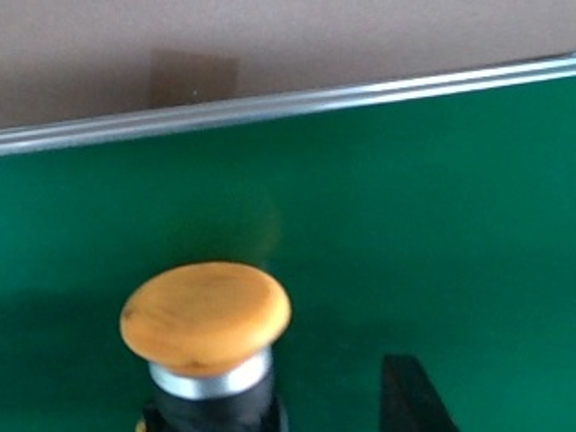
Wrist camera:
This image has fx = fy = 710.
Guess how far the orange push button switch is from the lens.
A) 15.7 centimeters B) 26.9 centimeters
A
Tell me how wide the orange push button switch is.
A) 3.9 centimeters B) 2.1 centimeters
A
